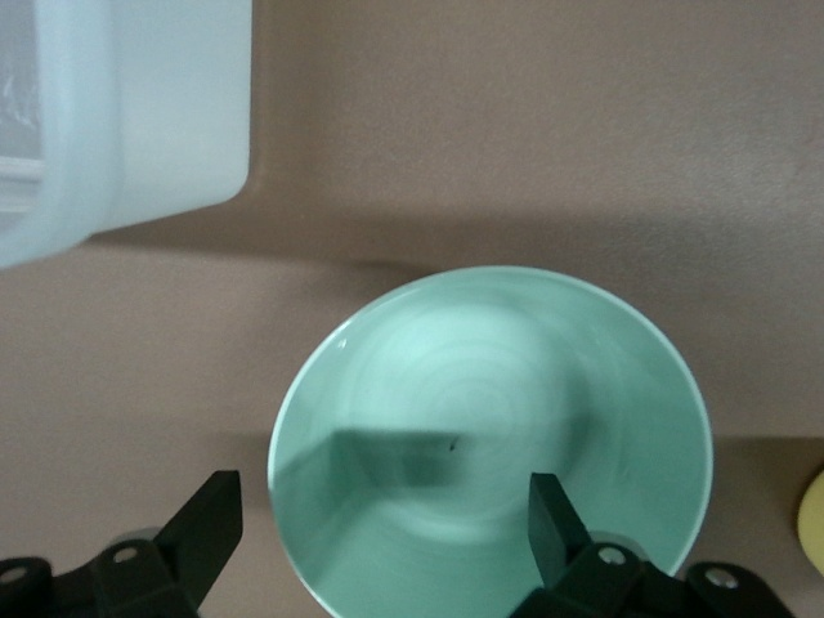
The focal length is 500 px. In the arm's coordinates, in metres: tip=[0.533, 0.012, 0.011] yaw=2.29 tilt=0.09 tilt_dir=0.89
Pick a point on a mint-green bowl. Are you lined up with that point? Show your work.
Mint-green bowl: at (484, 376)
Spot straight below the gripper: (386, 482)
Error right in the picture ≈ 0.035 m
Error up in the picture ≈ 0.038 m
Picture right, in the arm's axes = (cos(yaw), sin(yaw)) = (cos(2.29), sin(2.29)) = (-0.659, 0.752)
Picture up, in the arm's axes = (-sin(yaw), cos(yaw)) = (-0.752, -0.659)
Move = error right · picture right + error up · picture up = 0.035 · (-0.659, 0.752) + 0.038 · (-0.752, -0.659) = (-0.052, 0.001) m
Target = tip + move = (0.533, 0.012) + (-0.052, 0.001) = (0.481, 0.013) m
Length of the move = √((-0.052)² + 0.001²) = 0.052 m
Lined up (within 0.02 m)? 0.052 ≥ 0.02, so no
